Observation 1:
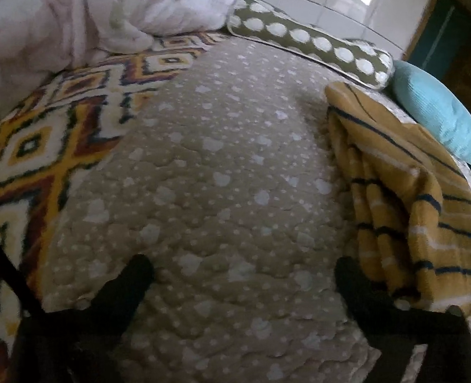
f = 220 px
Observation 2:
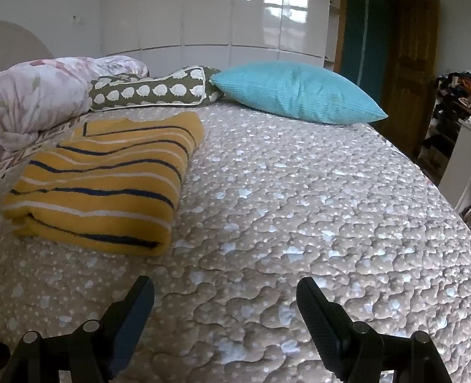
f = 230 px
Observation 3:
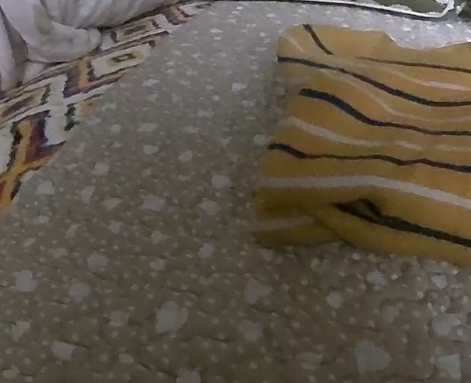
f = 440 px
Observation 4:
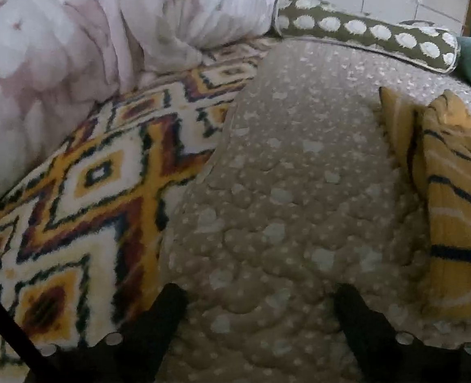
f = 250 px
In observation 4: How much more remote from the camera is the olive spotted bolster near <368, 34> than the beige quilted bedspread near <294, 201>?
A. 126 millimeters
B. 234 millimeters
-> B
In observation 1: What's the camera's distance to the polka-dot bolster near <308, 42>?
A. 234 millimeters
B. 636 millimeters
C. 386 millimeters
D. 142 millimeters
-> C
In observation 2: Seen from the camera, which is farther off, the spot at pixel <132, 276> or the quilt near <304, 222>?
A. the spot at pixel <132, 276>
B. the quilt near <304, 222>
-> B
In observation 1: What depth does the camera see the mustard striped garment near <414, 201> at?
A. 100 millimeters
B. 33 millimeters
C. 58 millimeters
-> A
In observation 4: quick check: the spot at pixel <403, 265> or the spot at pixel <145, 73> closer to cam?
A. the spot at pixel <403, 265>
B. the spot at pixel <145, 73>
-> A
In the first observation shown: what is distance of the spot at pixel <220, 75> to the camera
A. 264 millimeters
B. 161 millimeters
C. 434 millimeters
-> A
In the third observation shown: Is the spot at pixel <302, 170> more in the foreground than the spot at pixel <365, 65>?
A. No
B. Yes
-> B
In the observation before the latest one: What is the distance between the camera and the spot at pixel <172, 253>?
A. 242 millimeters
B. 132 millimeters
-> A
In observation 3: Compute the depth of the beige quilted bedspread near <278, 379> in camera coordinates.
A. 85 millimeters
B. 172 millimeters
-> B
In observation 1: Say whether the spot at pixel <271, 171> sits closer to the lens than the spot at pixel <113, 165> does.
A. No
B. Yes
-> A
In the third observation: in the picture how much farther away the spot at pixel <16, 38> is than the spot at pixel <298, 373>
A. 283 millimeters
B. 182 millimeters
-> A
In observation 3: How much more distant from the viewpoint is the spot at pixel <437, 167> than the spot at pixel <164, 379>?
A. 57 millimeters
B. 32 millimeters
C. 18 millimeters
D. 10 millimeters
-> B
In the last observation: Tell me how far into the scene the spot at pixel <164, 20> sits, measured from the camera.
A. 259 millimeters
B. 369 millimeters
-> A
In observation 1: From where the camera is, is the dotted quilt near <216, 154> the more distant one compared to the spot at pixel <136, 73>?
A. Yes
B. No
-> B
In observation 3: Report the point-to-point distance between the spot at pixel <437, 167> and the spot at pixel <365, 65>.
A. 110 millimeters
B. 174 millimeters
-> A
